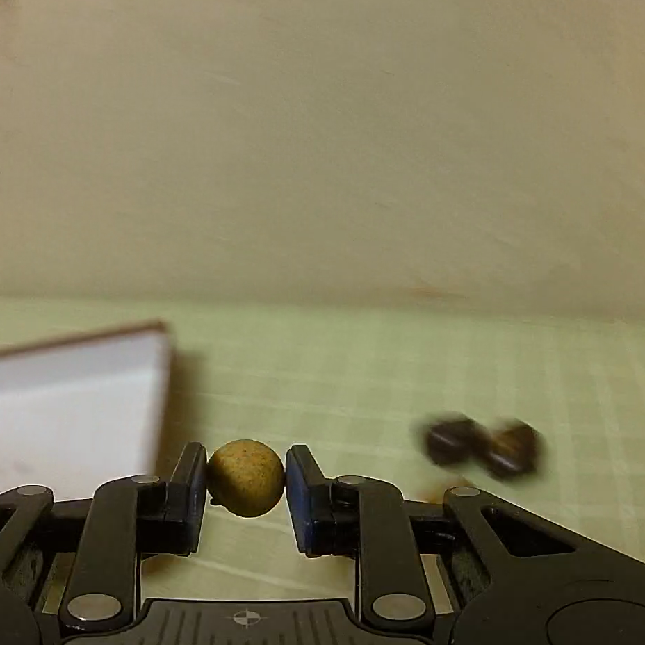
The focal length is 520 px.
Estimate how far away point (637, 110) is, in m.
0.301
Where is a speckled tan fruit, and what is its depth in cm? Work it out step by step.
Location: (245, 477)
Endpoints: (246, 440), (246, 517)
Span in the image = 517 - 440 = 77 px
Real span ≈ 1.9 cm
Depth = focal length × real span / span in the image = 520 × 1.9 / 77 = 12.8 cm
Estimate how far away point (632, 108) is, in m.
0.302
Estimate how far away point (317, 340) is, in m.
0.431
